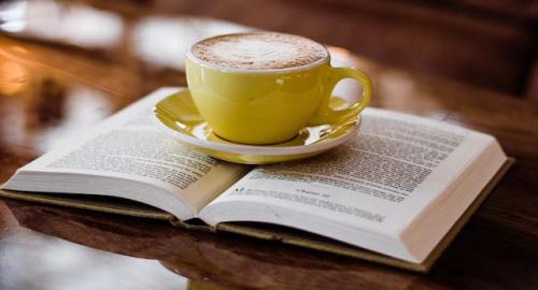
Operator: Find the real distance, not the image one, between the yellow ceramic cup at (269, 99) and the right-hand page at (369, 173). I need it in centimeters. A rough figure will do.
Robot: around 9 cm
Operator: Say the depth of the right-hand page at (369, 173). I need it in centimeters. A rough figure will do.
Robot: around 80 cm
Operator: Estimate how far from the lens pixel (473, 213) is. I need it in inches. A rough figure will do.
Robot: around 31 in
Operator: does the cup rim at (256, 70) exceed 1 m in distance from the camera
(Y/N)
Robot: N
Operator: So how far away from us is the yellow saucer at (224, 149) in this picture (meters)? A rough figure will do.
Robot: around 0.79 m
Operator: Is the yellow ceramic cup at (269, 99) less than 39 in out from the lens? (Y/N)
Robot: Y
